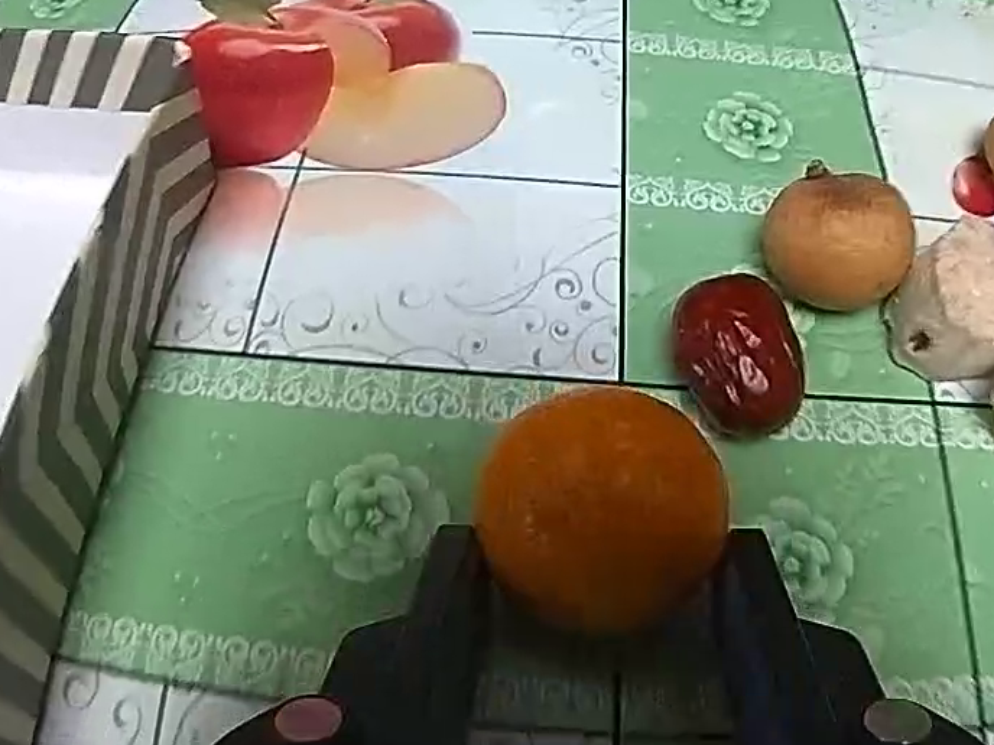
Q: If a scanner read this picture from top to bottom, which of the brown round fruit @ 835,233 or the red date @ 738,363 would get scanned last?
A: the red date
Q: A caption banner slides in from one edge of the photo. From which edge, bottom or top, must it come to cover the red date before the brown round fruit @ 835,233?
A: bottom
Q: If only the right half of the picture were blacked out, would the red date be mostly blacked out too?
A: yes
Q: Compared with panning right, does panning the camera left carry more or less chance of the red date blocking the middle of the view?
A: less
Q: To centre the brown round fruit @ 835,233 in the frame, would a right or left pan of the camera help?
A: right
